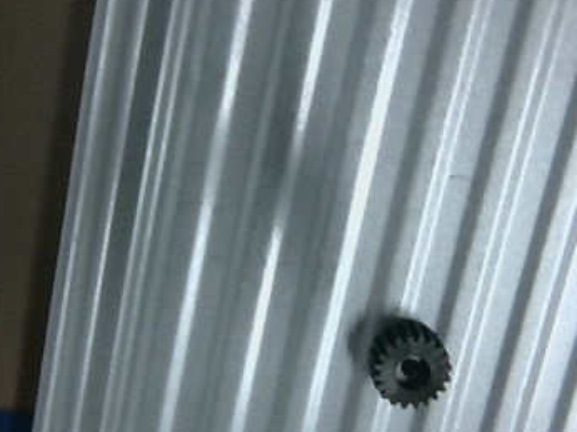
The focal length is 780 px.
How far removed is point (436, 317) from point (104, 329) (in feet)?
0.302

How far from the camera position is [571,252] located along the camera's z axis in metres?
0.214

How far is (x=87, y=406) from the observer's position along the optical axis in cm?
21.9

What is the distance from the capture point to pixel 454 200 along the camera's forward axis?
0.210 metres

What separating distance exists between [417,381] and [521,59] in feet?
0.297

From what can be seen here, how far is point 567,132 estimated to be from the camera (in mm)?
207

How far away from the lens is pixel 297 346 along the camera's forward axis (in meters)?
0.219

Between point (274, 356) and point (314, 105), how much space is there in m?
0.071

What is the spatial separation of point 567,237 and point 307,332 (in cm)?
7.7

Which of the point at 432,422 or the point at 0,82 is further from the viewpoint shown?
the point at 432,422

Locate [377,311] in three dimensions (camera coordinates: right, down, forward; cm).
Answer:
(2.5, 2.7, 21.7)

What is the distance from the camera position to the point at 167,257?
21.2cm

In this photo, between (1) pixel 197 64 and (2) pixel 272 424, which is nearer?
(1) pixel 197 64

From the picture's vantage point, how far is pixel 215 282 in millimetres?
214

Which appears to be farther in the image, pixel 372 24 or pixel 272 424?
pixel 272 424

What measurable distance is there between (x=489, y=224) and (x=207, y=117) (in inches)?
3.22

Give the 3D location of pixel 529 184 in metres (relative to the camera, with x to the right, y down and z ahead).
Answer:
(0.065, -0.009, 0.210)

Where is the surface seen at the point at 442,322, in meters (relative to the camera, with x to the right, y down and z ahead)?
(0.043, 0.030, 0.218)

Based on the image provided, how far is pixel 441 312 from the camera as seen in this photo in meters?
0.218

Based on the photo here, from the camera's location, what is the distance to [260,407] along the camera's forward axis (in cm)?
22.3

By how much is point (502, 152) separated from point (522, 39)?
0.030 m
